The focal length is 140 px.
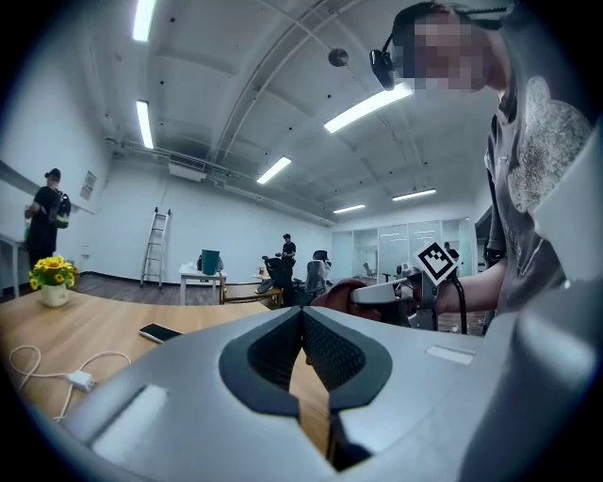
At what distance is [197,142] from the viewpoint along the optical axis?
8.007 ft

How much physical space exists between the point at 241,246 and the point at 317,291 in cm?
285.9

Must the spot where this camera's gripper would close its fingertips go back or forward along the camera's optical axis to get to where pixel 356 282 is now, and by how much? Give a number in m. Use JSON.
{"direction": "forward", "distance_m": 0.123}

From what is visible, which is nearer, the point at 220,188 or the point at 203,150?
the point at 203,150

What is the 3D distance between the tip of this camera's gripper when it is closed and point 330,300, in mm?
128

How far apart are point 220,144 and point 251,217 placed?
218.4 cm

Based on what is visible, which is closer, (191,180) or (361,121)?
(361,121)

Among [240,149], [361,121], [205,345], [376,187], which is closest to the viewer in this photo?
[205,345]

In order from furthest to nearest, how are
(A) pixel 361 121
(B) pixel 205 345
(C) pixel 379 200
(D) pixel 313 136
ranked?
(C) pixel 379 200
(D) pixel 313 136
(A) pixel 361 121
(B) pixel 205 345

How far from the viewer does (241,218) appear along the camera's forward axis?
156.46 inches

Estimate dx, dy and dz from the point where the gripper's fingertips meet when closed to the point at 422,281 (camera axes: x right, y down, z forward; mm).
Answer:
(180, 13, 64)

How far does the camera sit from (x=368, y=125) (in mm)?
2304

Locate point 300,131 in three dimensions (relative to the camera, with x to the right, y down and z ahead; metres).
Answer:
(-0.001, -2.265, 2.600)

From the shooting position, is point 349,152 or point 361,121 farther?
point 349,152

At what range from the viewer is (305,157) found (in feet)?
11.302

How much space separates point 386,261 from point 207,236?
556.7 cm

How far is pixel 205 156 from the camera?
2946 millimetres

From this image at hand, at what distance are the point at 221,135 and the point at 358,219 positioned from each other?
528.5 cm

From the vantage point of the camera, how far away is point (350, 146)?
2.953 meters

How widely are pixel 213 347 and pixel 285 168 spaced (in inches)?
175.06

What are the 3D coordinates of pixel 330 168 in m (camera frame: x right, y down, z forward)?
(0.877, -2.023, 3.869)

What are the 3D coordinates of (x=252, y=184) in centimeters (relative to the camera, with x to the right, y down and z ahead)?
(-144.1, -159.8, 400.7)

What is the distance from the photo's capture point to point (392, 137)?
2462 millimetres

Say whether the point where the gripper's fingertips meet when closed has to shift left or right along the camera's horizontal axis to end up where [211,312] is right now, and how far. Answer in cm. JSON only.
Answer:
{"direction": "left", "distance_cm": 42.8}

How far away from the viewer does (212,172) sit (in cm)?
306.9

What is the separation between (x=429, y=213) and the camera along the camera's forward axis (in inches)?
145.25

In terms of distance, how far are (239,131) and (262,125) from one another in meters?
0.517
